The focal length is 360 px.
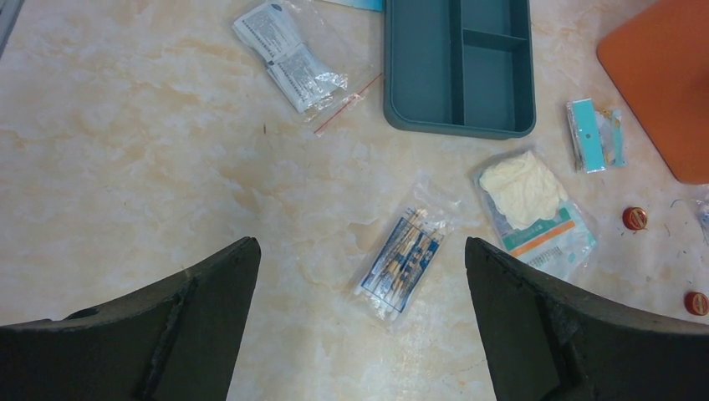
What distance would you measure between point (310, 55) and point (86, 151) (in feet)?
0.670

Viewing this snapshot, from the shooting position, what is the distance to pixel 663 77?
37.4 cm

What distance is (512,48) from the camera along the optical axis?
0.387 meters

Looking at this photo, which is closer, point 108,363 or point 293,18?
point 108,363

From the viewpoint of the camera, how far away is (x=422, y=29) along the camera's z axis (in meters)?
0.375

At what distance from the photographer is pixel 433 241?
34.1cm

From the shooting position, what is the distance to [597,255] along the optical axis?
0.386 m

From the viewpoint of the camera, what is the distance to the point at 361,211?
334 millimetres

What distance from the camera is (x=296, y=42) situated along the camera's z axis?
33.0cm

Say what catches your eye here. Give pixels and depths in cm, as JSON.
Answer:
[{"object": "glove packet", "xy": [532, 205], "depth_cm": 36.5}, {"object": "cotton swab packet", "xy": [401, 261], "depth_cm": 32.7}, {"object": "printed sachet", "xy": [288, 55], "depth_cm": 32.7}]

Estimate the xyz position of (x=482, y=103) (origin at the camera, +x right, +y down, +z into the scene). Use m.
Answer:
(0.128, -0.102, 0.378)

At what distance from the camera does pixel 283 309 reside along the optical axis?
306 mm

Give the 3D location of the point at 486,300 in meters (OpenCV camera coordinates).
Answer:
(0.043, 0.034, 0.123)

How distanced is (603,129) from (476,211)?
0.178 meters

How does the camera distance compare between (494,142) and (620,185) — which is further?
(620,185)

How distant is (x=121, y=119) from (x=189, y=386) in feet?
0.932

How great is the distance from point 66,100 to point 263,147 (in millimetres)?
160

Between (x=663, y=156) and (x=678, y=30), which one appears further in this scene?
(x=663, y=156)
